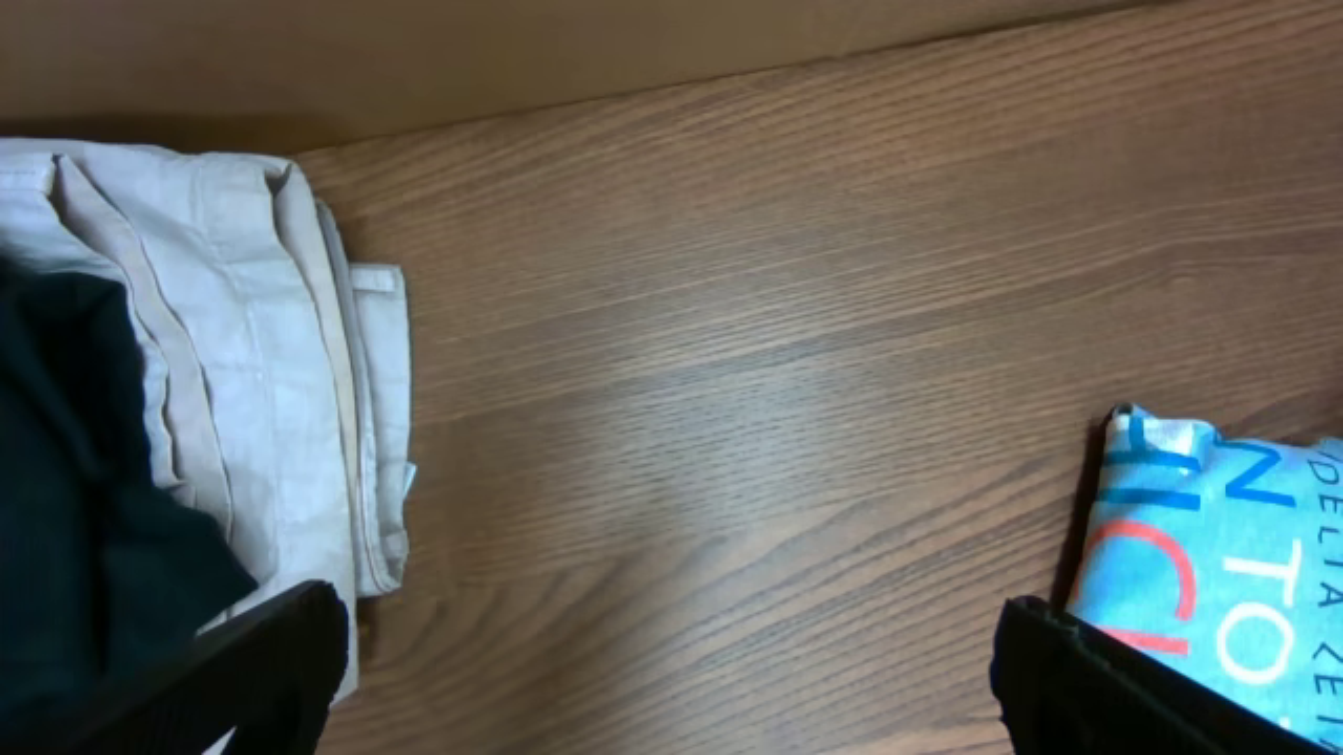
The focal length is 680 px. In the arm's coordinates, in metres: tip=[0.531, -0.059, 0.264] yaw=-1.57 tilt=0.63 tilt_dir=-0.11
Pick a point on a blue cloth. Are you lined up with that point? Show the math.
Blue cloth: pixel (1209, 575)
Going straight down, the gripper lands at: (630, 531)
Error right in the image: about 0.276 m
Error up in the image: about -0.017 m
Image right, in the arm's axes = (cos(yaw), sin(yaw)) = (cos(-1.57), sin(-1.57)) = (0.001, -1.000)
Image up, in the arm's axes = (-sin(yaw), cos(yaw)) = (1.000, 0.001)
Move = error right * image right + error up * image up = 0.276 * (0.001, -1.000) + (-0.017) * (1.000, 0.001) = (-0.017, -0.276) m
Goal = tip + move = (0.531, -0.059) + (-0.017, -0.276) = (0.514, -0.335) m
Distance to move = sqrt((-0.017)^2 + (-0.276)^2) = 0.277 m
Lined up (within 0.02 m)? 0.277 >= 0.02, so no
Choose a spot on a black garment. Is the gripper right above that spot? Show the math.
Black garment: pixel (122, 573)
Going straight down, the gripper lands at: (630, 531)
Error right in the image: about -0.185 m
Error up in the image: about -0.012 m
Image right, in the arm's axes = (cos(yaw), sin(yaw)) = (cos(-1.57), sin(-1.57)) = (0.001, -1.000)
Image up, in the arm's axes = (-sin(yaw), cos(yaw)) = (1.000, 0.001)
Move = error right * image right + error up * image up = -0.185 * (0.001, -1.000) + (-0.012) * (1.000, 0.001) = (-0.012, 0.185) m
Goal = tip + move = (0.531, -0.059) + (-0.012, 0.185) = (0.519, 0.126) m
Distance to move = sqrt((-0.012)^2 + 0.185^2) = 0.185 m
Lined up (within 0.02 m)? 0.185 >= 0.02, so no
